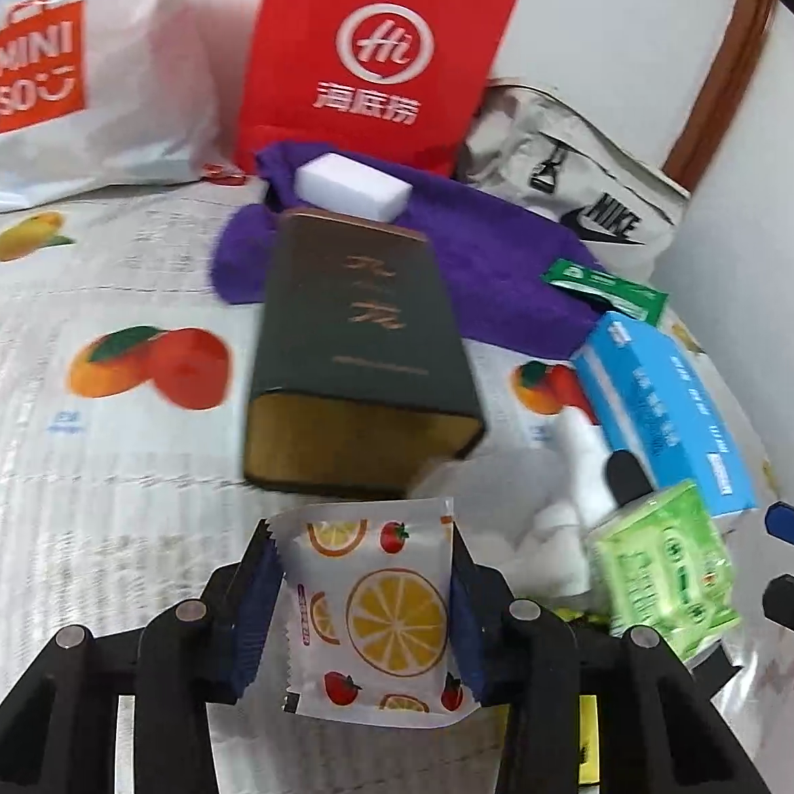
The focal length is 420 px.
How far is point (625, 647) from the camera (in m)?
0.062
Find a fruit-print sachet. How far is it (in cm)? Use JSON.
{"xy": [364, 568], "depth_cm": 9.8}
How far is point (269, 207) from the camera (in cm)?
24.8
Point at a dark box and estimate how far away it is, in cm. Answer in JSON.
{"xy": [361, 387], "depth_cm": 12.4}
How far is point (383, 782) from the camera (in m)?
0.104
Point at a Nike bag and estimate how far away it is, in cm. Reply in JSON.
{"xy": [534, 151], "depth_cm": 35.4}
